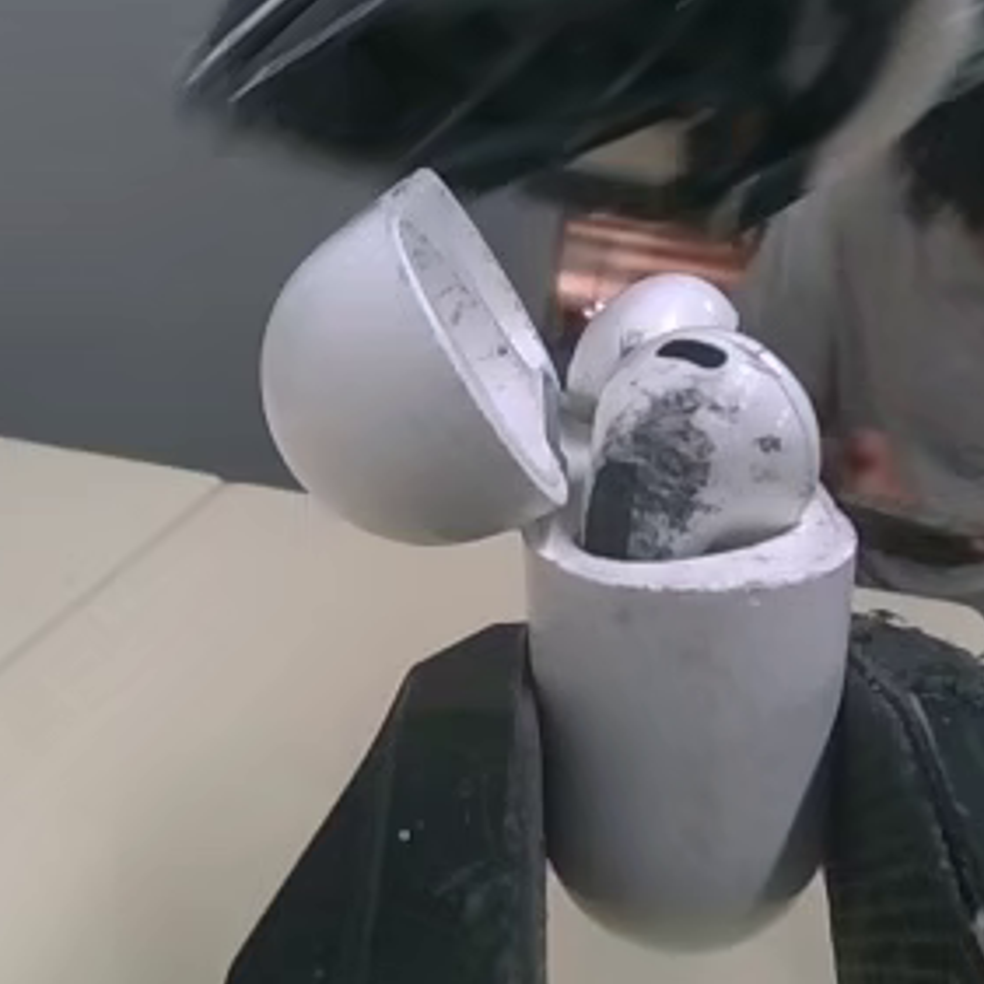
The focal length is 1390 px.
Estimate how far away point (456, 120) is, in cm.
15.8
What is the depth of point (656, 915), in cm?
8.3
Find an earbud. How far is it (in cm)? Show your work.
Location: (709, 435)
Endpoints: (590, 444), (817, 444)
Span in the image = 817 − 590 = 227 px
True span ≈ 1.3 cm
Depth = focal length × true span ÷ span in the image = 1390 × 1.3 ÷ 227 = 8.0 cm
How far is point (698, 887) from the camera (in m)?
0.082
